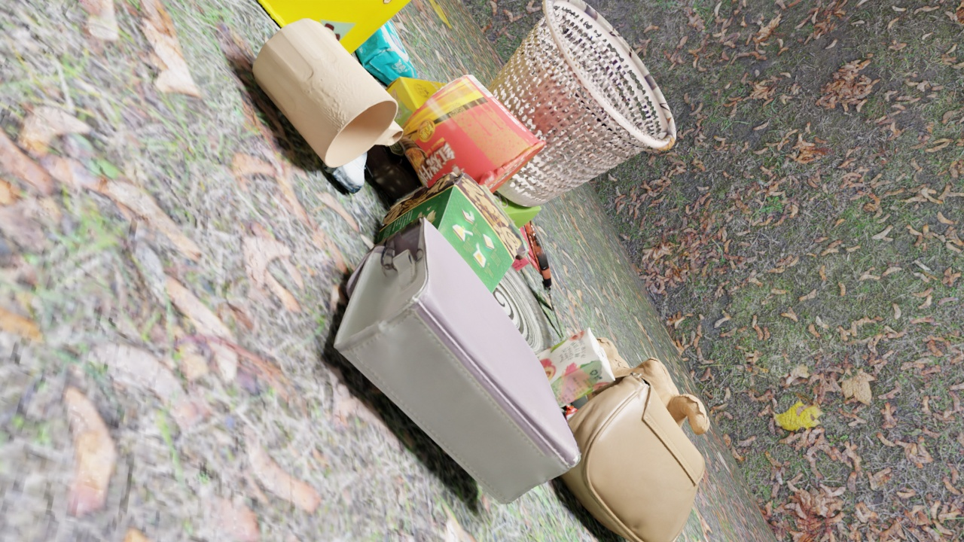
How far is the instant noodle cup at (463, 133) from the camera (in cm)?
74.1
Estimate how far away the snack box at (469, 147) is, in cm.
89.9
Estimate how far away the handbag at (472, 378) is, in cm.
55.7
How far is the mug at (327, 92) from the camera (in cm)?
63.5
